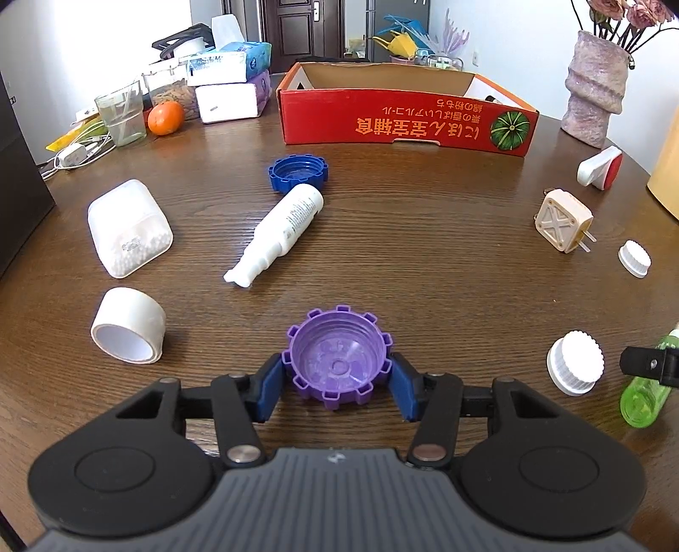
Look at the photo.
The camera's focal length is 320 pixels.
> Cutting a taut straight cable from the camera to each object, which object, the tape roll or the white bottle at (288, 219), gets the shorter cable?
the tape roll
> If I stand where the camera is, which way do I move my hand to go from the tape roll to the blue cap at (293, 169), left or right?
right
> If this shot were printed on clear film and looked at from the back, would the tape roll appear on the right or left of the white bottle at (288, 219)?
right
> Using a camera frame where z increases straight out from the lens, is the z value of the white bottle at (288, 219) smaller than that of the tape roll?
no
> Picture a shutter sliding down over the image from the top. Which gets covered first: the blue cap at (293, 169) or the purple cap at (335, 357)?
the blue cap
